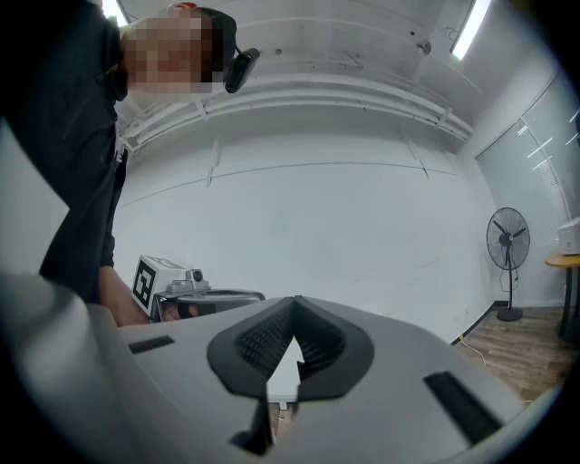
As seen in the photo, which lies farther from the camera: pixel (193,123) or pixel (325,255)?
pixel (193,123)
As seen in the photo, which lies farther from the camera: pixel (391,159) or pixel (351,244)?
pixel (391,159)
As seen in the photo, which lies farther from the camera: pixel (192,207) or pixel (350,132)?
pixel (350,132)
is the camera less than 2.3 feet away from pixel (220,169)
no
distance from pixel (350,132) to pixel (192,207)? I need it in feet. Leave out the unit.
6.1
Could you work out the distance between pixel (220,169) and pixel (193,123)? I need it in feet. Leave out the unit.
3.4
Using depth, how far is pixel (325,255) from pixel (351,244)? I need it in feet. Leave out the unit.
0.7
